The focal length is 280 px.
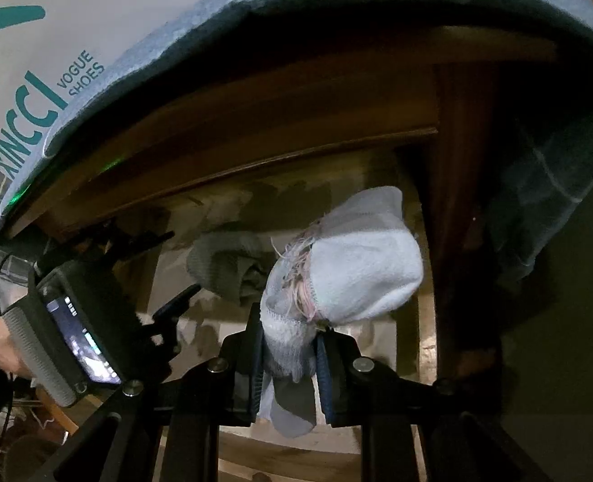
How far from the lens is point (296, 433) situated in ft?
0.342

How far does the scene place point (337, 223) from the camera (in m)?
0.101

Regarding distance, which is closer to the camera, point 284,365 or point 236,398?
point 236,398

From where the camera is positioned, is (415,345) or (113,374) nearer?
(113,374)

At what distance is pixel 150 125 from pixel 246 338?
81 mm

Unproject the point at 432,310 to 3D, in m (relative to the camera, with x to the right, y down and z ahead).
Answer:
(0.078, 0.040, 0.143)

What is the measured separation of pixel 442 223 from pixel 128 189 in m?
0.217

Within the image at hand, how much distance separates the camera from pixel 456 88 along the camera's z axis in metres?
0.084

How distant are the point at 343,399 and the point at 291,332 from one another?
31mm

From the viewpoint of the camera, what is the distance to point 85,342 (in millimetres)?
119

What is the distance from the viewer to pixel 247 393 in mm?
69

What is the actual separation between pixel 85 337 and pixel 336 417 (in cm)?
14.1

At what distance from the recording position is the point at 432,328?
13.9 centimetres

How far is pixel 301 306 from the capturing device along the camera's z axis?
0.092 metres

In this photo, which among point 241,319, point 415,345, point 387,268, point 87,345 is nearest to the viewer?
point 387,268

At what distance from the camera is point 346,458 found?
0.162 metres

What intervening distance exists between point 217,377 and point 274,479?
12.2 cm

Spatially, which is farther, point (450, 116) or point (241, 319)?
point (241, 319)

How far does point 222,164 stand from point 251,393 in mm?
112

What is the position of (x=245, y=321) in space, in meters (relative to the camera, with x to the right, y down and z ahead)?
(-0.049, 0.079, 0.261)

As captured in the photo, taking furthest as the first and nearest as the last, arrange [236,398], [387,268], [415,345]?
[415,345] → [387,268] → [236,398]

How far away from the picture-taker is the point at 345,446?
0.177 metres

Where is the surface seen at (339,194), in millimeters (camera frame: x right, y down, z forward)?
(45, -48, 282)
